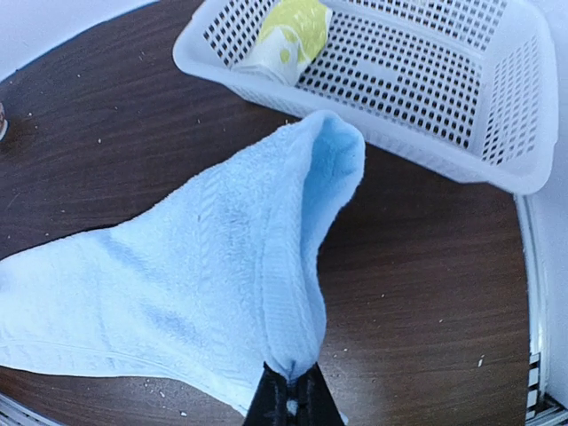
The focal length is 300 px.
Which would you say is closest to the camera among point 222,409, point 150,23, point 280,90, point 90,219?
point 280,90

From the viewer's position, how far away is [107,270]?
303 millimetres

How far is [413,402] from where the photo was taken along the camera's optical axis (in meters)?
0.242

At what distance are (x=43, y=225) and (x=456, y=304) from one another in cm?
54.4

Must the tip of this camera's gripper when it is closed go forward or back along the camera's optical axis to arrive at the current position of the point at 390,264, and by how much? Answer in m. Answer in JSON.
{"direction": "forward", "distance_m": 0.185}

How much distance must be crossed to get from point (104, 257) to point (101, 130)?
188 mm

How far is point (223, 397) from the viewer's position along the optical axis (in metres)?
0.261

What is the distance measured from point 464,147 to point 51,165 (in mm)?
569

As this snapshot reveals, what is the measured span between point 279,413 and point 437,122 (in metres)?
0.322

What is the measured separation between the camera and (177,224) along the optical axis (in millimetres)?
275

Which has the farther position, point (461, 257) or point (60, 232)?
point (60, 232)

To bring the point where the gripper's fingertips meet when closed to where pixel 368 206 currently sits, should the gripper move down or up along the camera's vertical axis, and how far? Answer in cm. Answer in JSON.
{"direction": "up", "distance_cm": 5.9}

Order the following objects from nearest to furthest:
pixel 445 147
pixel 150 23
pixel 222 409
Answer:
1. pixel 445 147
2. pixel 222 409
3. pixel 150 23

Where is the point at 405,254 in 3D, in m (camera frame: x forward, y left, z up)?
(0.277, -0.114, -0.042)

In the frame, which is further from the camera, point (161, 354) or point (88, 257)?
point (88, 257)

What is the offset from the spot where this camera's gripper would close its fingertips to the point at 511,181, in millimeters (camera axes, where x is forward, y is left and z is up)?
(82, -159, 76)

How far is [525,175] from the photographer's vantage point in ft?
0.580

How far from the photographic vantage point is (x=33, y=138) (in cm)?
39.2

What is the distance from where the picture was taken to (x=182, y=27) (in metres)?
0.388

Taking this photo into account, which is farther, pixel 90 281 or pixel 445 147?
pixel 90 281

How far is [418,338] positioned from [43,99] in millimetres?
699

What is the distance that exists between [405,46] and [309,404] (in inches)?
15.34

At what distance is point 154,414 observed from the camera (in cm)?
26.9

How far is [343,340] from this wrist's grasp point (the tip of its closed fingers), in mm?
195

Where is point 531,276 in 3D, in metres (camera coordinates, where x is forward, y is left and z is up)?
(0.249, -0.265, -0.071)

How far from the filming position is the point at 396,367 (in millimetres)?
253

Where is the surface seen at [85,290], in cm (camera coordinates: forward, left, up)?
(30.6, 25.2, -9.8)
